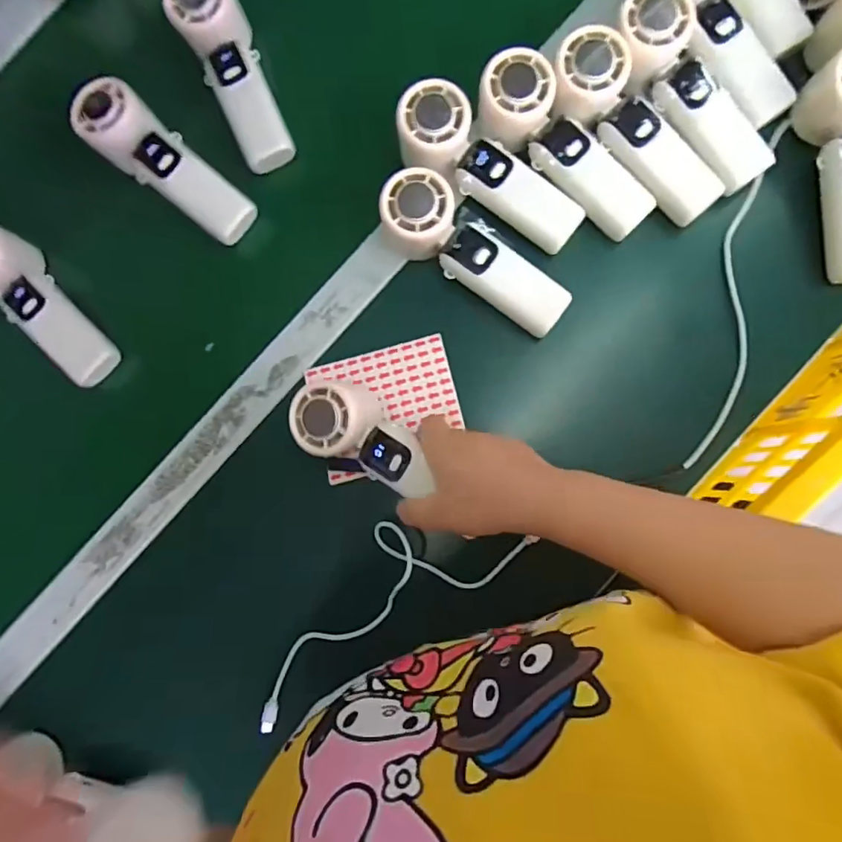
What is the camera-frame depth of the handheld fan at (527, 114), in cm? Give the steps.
Edges: (505, 49), (622, 239)
Real size across the view ≈ 17.7 cm
Apparent size = √((622 - 505)² + (239 - 49)²) = 223 px
Focal length ≈ 520 px
Depth = focal length · real size / apparent size = 520 · 17.7 / 223 = 41.3 cm
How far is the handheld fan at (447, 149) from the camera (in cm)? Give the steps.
Edges: (402, 95), (558, 251)
Real size across the view ≈ 17.6 cm
Apparent size = √((558 - 402)² + (251 - 95)²) = 221 px
Depth = focal length · real size / apparent size = 520 · 17.6 / 221 = 41.4 cm
